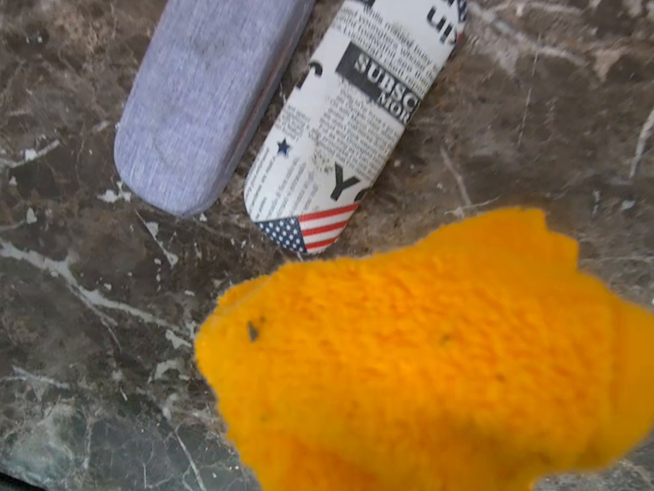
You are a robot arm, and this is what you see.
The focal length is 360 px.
1. Next: point (651, 10) or point (563, 419), which is closer to the camera?
point (563, 419)
2. From the camera, how far is point (179, 60)? No need to be exact.
~21 cm
3. please estimate depth for point (410, 34)
No need to be exact.
~18 cm
4. i need the depth for point (513, 190)
No need to be exact.
~21 cm
5. Compute the depth of point (301, 317) in camera coordinates. No need to be exact.
~7 cm
6. What's the camera depth reading for point (138, 159)? No need to be exact.
~22 cm
7. Estimate the distance that separates point (138, 159) and point (301, 317). No need to be exact.
~19 cm
8. For the log: distance between point (179, 60) and point (410, 34)? No need to be exact.
~12 cm
